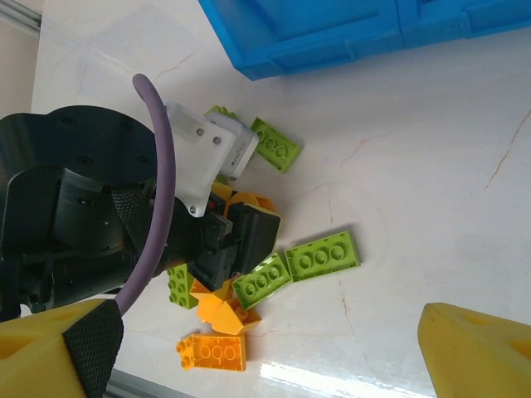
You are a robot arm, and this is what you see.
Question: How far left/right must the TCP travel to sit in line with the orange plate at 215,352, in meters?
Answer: left 0.052

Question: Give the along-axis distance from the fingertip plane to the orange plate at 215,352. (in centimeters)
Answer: 15.3

